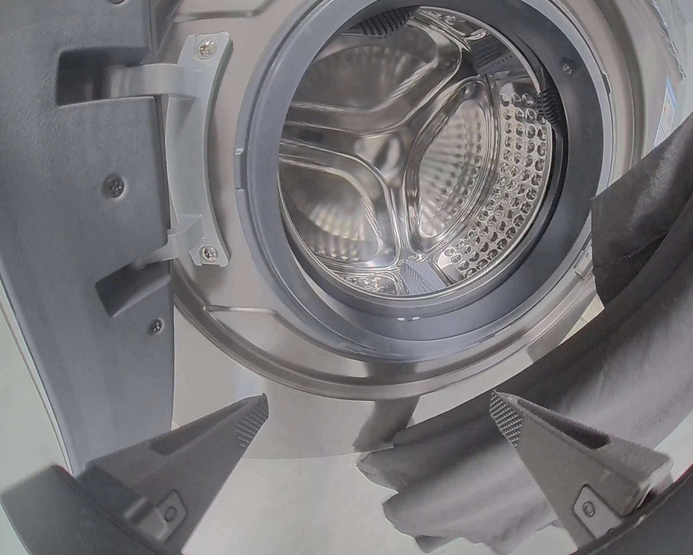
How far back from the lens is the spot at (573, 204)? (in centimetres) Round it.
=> 18 centimetres.
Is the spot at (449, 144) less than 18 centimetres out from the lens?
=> No.
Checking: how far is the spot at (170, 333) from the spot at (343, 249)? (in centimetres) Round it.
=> 39 centimetres.
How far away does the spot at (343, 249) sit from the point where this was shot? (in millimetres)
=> 474 millimetres.
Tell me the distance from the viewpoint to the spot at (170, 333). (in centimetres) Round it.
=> 11 centimetres.
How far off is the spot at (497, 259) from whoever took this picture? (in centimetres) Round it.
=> 29 centimetres.
